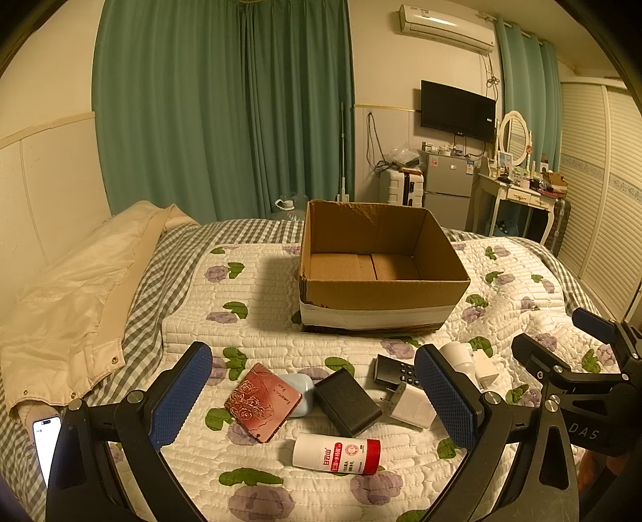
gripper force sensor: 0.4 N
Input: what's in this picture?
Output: It's a bedroom with a bed holding an open box and scattered small items, two black grippers in front, and a TV, fridge and dressing table at the back.
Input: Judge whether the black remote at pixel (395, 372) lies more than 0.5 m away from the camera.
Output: No.
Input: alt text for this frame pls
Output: An open cardboard box and several small items on a floral quilt in a bedroom, with black grippers in the foreground.
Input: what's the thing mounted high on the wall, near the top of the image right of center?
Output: It's a white wall-mounted air conditioner.
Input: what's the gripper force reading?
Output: 0.4 N
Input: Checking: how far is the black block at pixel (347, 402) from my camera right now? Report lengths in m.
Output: 0.212 m.
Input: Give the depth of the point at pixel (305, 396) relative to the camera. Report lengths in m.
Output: 0.236 m.
